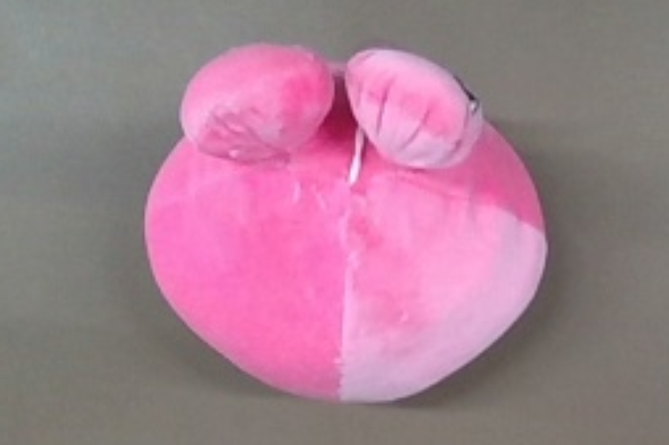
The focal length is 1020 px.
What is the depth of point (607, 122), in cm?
54.2
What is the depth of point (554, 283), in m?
0.556
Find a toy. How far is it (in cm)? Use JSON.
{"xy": [343, 230], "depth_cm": 41.2}
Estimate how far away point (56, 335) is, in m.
0.565
